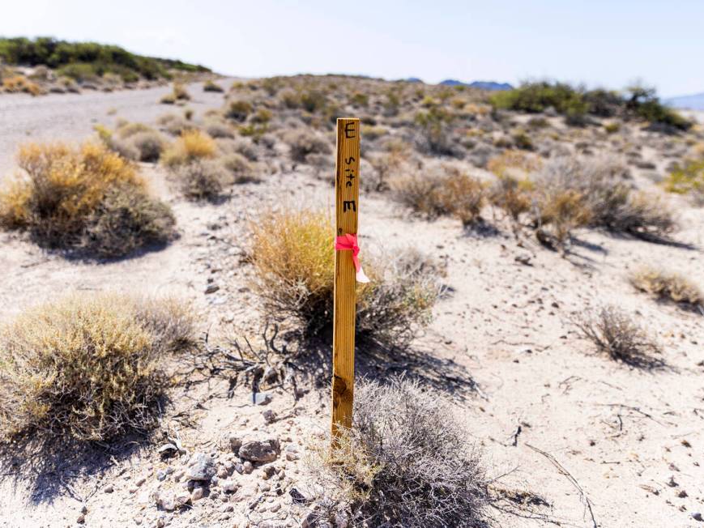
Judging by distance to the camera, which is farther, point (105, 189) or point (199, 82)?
point (199, 82)

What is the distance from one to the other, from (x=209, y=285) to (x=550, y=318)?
12.3 feet

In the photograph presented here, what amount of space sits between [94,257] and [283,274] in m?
3.09

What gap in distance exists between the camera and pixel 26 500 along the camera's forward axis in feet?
7.37

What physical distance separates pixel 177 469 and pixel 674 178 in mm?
13309

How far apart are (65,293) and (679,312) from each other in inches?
265

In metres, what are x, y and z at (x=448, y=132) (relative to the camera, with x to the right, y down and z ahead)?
(3.72, -5.08, 16.34)

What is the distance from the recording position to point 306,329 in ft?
11.6

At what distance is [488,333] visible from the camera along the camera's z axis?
14.2 feet

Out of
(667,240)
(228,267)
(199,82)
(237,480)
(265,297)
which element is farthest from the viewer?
(199,82)

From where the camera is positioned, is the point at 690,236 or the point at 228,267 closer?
the point at 228,267

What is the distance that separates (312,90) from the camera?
99.6 feet

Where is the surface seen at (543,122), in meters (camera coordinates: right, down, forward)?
(10.08, -7.45, 22.26)

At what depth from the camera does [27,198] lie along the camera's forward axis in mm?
5411

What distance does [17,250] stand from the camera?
5050mm

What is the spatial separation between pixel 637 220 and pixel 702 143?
61.1 feet

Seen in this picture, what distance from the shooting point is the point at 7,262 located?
4.78 m

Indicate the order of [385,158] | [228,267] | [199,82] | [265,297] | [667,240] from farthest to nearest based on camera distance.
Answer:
[199,82]
[385,158]
[667,240]
[228,267]
[265,297]

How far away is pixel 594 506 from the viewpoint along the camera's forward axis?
2444 mm

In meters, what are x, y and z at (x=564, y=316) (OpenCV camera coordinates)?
(2.40, 0.59, 4.76)

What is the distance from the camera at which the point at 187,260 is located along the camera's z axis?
517 cm

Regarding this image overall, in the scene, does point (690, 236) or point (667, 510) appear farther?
point (690, 236)

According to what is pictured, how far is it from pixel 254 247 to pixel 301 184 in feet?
17.5
